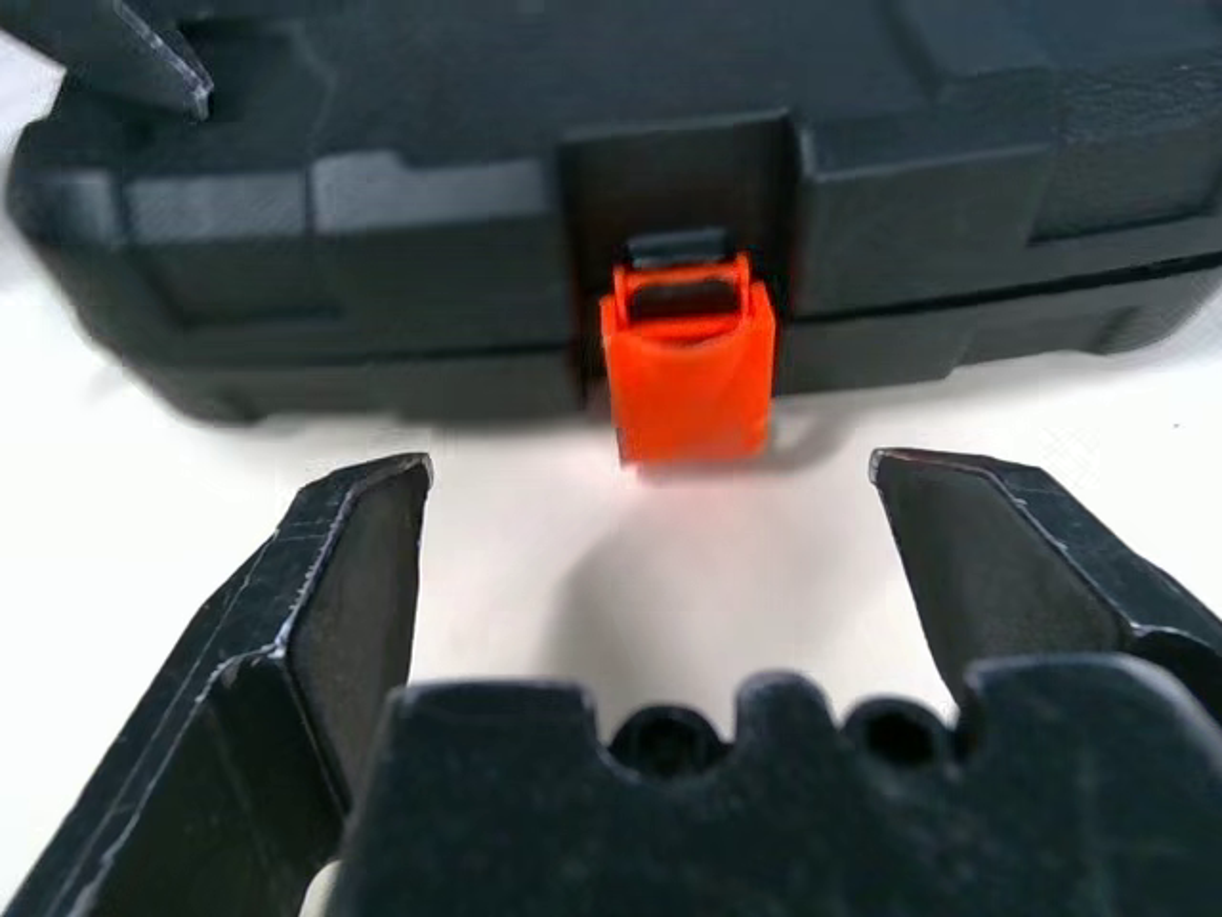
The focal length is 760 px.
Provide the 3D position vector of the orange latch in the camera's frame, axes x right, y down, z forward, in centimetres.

(1.4, -2.0, 12.3)

